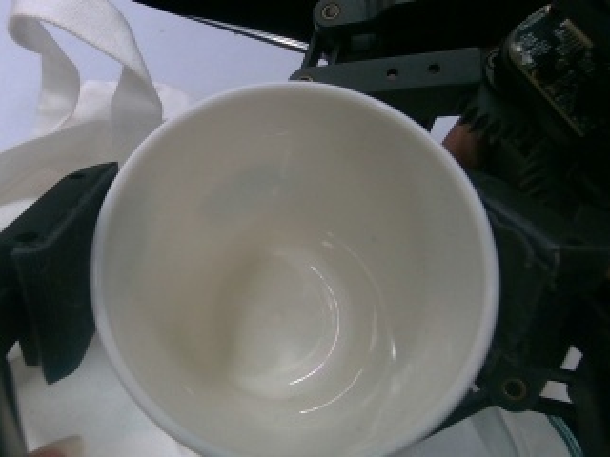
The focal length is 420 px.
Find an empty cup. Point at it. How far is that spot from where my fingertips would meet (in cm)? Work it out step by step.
Where the fingertips would meet: at (267, 210), depth ≈ 10.8 cm
Empty cup: at (294, 267), depth ≈ 12.9 cm
Ahead = object depth - fingertip depth = 12.9 - 10.8 = 2.1 cm
Right of the fingertips ≈ 0.9 cm
Down from the fingertips ≈ 1.7 cm
Straight-line distance = √(ahead² + right² + down²) = √(2.1² + 0.9² + 1.7²) = 2.8 cm
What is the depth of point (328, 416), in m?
0.097
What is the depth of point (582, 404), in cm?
6.8
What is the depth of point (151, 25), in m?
0.394
